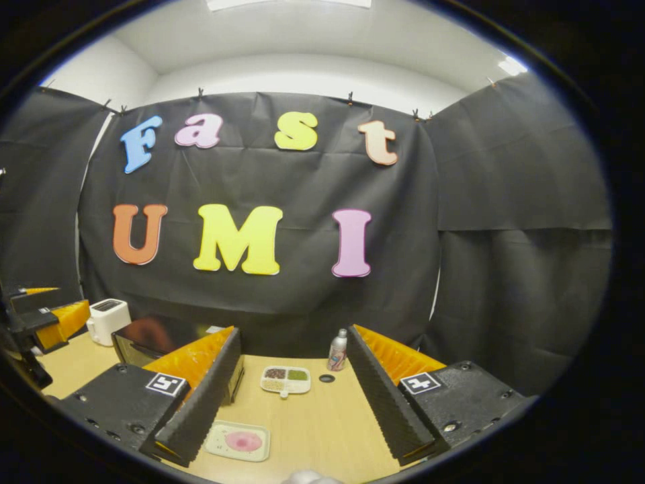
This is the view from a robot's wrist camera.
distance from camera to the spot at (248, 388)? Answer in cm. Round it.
The camera is 47cm from the spot at (248, 388).

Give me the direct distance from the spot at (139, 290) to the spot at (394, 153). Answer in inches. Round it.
I get 54in.

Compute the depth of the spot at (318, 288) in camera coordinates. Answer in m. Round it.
I'd estimate 0.84m.

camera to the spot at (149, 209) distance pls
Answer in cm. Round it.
Somewhere near 67cm.

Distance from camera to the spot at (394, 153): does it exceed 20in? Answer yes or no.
yes

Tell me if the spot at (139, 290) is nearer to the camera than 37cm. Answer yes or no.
no

